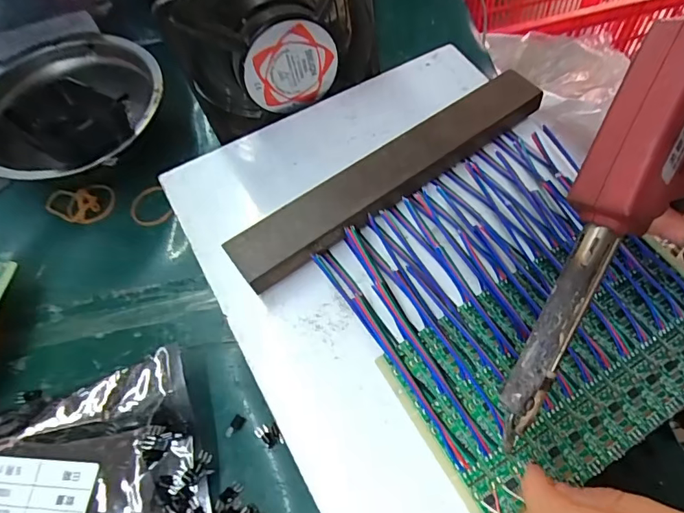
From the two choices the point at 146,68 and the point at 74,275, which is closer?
the point at 74,275

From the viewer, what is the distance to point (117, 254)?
320mm

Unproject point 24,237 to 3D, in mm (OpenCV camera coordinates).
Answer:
(-207, -11, 333)

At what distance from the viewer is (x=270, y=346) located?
0.235m

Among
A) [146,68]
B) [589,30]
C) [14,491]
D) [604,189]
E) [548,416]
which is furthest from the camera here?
[589,30]

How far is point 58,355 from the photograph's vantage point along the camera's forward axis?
0.288 m

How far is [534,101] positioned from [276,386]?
0.228 m

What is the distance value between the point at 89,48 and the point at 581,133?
0.604 metres

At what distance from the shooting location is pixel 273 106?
0.310 metres

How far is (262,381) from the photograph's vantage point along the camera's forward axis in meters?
0.227

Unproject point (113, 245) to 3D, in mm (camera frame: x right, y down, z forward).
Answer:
(-148, -6, 324)

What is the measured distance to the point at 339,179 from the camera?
0.857ft

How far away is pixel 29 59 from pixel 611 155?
15.37 inches

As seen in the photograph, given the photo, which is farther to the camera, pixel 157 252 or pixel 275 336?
pixel 157 252

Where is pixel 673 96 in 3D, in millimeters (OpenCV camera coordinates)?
(119, -58, 152)

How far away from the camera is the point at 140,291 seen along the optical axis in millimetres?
303

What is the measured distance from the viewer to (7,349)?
29.2 centimetres

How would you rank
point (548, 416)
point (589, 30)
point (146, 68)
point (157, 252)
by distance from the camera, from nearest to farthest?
point (548, 416), point (157, 252), point (146, 68), point (589, 30)

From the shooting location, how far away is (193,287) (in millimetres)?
300

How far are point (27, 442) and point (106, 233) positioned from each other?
0.465 ft

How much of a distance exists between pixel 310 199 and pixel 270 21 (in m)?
0.103

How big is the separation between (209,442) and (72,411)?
0.221 ft

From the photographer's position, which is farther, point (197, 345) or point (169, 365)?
point (197, 345)
